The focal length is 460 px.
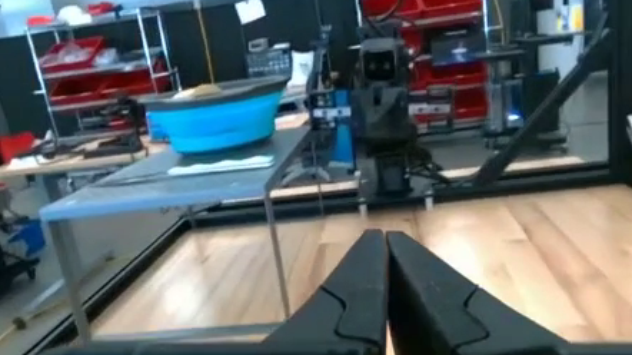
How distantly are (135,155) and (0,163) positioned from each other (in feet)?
2.75

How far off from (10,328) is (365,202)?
2.42 m

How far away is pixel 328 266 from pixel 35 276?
3.06 m

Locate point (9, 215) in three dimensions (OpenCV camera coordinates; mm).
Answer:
(-2025, 251, 3171)

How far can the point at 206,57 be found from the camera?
4.47 m

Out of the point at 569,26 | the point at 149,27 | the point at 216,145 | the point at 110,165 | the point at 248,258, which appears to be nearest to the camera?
the point at 216,145

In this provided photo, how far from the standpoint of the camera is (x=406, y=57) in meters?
0.58

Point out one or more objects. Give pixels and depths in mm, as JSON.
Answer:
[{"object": "bowl", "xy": [220, 118], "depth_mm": 571}]

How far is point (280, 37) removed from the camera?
14.379ft

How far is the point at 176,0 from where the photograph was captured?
447.1cm

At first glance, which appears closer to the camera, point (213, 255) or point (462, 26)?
point (213, 255)

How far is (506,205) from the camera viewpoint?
27.11 inches

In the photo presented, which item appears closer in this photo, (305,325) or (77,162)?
(305,325)

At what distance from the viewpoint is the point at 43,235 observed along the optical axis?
3288 millimetres

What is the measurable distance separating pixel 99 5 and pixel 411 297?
202.25 inches

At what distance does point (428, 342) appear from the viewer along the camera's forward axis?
69 mm

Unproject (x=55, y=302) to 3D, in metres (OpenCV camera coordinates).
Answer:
(-1.424, 0.685, 2.612)

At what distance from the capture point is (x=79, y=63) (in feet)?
14.95
